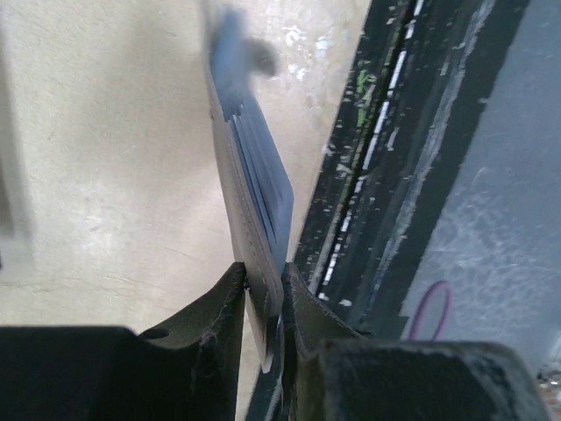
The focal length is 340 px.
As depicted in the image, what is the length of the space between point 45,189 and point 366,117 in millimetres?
238

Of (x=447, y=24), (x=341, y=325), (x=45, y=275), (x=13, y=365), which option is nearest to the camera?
(x=13, y=365)

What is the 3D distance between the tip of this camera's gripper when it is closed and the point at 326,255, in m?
0.176

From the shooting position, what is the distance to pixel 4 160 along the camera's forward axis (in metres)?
0.192

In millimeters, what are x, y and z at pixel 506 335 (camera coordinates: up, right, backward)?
(-180, 327, -498)

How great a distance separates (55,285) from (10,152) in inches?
3.57

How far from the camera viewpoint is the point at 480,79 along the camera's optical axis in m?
0.306

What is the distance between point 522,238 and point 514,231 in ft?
0.083

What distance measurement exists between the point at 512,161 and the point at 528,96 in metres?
0.067

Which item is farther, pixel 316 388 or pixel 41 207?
pixel 41 207

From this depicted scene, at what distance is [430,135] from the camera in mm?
307

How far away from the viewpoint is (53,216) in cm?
21.2

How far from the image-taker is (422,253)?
0.357 m

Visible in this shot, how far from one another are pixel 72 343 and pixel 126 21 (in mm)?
213

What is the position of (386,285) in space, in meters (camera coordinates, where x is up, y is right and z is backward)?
(-0.074, 0.105, -0.352)

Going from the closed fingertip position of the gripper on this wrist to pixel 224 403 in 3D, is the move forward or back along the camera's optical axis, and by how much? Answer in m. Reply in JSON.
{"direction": "back", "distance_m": 0.068}

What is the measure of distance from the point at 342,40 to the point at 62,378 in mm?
268

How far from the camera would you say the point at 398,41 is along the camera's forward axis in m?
0.272

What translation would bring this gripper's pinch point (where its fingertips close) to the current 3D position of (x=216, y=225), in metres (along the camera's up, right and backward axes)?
(0.015, -0.044, -0.112)

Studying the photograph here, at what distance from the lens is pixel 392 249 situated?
1.109 ft

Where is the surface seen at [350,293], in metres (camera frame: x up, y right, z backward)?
(-0.079, 0.065, -0.339)

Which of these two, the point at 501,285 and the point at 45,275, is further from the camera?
the point at 501,285

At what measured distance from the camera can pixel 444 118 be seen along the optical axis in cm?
30.6

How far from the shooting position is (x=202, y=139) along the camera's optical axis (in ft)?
0.764

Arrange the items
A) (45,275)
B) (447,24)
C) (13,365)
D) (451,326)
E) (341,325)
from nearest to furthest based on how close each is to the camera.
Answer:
(13,365) → (341,325) → (45,275) → (447,24) → (451,326)

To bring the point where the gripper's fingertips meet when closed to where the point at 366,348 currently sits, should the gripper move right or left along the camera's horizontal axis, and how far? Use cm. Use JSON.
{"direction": "right", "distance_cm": 1.6}

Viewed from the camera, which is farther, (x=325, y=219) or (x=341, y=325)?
(x=325, y=219)
